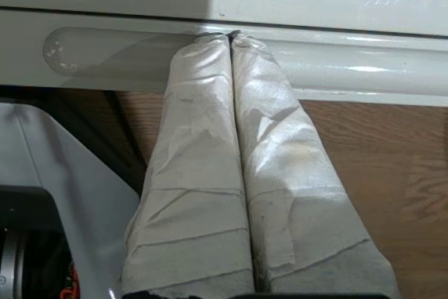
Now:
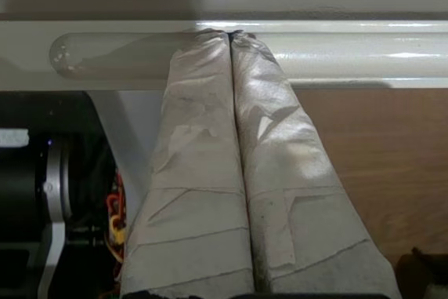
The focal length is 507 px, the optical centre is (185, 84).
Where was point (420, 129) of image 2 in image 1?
[369, 220]
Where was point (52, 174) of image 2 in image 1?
[7, 265]
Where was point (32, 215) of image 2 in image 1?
out of view
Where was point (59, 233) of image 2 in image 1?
out of view
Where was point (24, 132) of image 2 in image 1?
out of view
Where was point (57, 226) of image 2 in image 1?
out of view
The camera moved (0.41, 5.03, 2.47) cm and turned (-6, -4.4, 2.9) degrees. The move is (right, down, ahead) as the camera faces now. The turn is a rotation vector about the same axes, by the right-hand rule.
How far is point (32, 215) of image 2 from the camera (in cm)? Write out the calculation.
Match in image 1: out of view, so can't triangulate
Depth by eye ≈ 60.2 cm
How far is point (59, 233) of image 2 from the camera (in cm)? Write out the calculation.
Match in image 1: out of view, so can't triangulate
Depth by eye ≈ 61.8 cm
